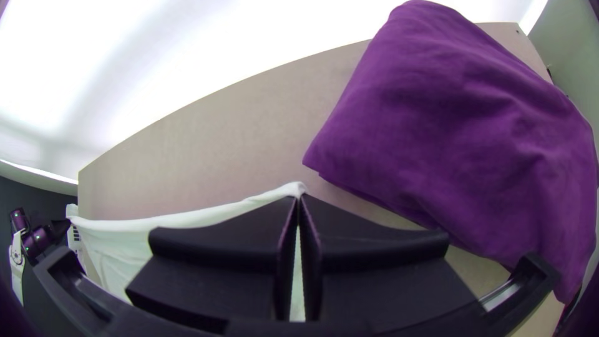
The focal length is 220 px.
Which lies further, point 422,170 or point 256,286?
point 422,170

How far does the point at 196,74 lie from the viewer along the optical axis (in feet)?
1.004

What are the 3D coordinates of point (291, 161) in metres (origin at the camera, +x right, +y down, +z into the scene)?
(-0.008, 0.019, 0.215)

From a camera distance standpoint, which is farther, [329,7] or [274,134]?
[329,7]

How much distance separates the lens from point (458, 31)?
0.106 m

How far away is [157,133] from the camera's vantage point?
295 millimetres

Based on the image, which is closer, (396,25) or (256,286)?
(256,286)

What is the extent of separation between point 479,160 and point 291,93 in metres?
0.193

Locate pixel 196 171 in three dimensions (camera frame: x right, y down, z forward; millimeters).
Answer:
(-132, 37, 250)

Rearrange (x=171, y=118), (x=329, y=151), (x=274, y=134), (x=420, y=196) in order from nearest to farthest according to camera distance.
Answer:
(x=420, y=196)
(x=329, y=151)
(x=274, y=134)
(x=171, y=118)

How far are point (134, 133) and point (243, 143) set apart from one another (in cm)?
26.9

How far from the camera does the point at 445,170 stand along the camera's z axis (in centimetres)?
10.6

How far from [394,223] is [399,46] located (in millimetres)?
146

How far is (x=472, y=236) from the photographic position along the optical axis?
0.094m

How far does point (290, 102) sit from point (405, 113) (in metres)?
0.141

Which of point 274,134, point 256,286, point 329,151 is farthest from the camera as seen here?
point 274,134

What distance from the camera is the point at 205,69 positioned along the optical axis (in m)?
0.303

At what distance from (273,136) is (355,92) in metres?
0.117

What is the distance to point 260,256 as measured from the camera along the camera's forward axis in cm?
3.6

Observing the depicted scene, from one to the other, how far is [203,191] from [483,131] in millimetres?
279

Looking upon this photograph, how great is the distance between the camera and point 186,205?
0.797 ft

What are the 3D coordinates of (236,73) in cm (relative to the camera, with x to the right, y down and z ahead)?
(-8.8, -9.5, 27.4)

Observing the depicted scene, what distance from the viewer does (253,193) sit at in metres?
0.218
